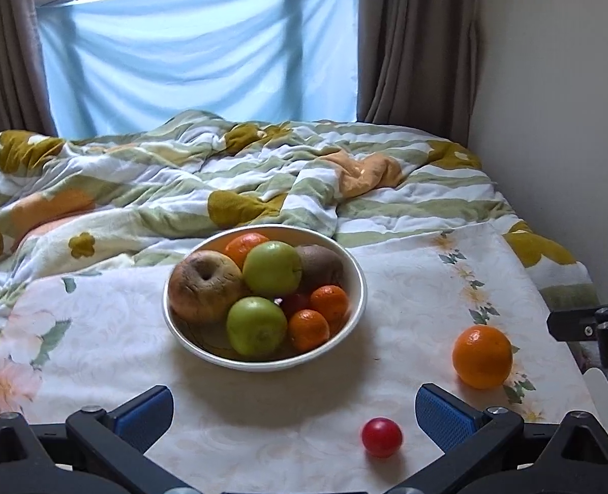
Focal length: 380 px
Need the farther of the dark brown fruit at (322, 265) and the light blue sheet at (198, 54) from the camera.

The light blue sheet

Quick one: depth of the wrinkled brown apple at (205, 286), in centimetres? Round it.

31 centimetres

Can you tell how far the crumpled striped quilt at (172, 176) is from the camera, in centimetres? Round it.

91 centimetres

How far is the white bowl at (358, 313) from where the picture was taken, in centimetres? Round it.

32 centimetres

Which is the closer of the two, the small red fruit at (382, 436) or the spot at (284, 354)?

The small red fruit at (382, 436)

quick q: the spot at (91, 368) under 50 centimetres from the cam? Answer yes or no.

Yes

